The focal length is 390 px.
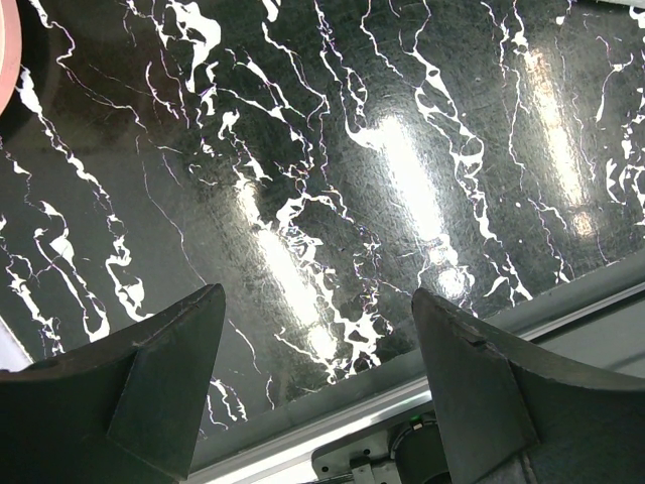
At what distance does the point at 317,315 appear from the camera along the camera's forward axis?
320 millimetres

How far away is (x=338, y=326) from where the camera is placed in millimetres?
323

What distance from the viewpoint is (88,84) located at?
10.61 inches

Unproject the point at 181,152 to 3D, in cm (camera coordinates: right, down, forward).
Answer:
(-10.3, -6.7, 28.4)

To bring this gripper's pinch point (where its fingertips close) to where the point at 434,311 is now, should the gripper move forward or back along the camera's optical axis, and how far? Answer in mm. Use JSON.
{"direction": "back", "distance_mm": 24}

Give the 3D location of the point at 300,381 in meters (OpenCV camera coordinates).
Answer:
(-0.020, 0.115, 0.333)

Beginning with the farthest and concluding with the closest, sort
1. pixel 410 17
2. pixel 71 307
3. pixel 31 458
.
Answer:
1. pixel 71 307
2. pixel 410 17
3. pixel 31 458

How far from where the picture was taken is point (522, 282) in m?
0.324

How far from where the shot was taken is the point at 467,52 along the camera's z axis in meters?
0.279

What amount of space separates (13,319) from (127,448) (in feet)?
1.009

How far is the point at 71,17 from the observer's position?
0.259 metres

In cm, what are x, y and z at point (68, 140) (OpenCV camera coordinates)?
(-18.2, -7.5, 27.7)

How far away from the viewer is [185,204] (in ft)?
0.960

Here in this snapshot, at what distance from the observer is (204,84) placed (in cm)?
27.4

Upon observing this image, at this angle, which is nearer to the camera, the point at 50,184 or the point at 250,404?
the point at 50,184

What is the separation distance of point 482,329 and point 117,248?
280mm

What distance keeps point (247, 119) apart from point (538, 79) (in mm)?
216

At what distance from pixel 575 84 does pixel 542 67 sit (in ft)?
0.097

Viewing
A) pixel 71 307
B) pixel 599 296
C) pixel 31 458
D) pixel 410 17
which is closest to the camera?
pixel 31 458

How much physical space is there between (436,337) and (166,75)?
10.02 inches

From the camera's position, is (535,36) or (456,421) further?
(535,36)

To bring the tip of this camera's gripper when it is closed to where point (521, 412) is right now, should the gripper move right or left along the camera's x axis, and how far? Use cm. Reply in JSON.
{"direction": "right", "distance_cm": 3.8}

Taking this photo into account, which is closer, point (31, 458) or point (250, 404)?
point (31, 458)

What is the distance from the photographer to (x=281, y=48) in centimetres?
27.2

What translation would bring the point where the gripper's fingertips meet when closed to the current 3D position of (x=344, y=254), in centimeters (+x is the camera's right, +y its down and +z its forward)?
(1.8, -1.2, 16.0)

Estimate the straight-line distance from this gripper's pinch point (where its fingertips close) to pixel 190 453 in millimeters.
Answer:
66

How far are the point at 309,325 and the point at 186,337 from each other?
219 millimetres
